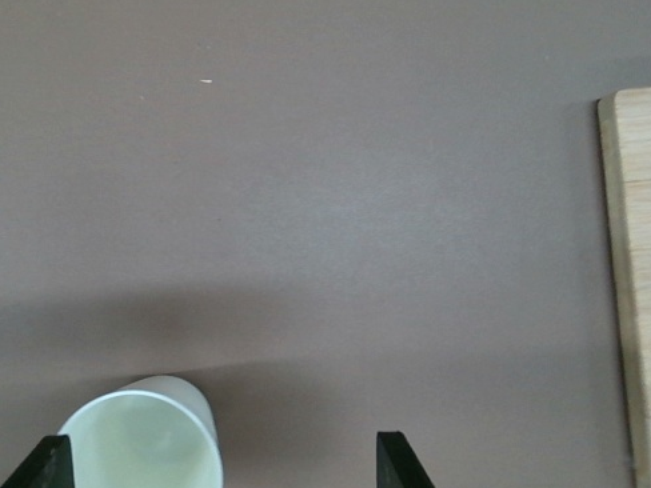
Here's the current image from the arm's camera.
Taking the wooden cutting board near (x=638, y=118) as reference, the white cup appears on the left side in the photo.
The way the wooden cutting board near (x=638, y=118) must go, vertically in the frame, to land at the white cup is down.
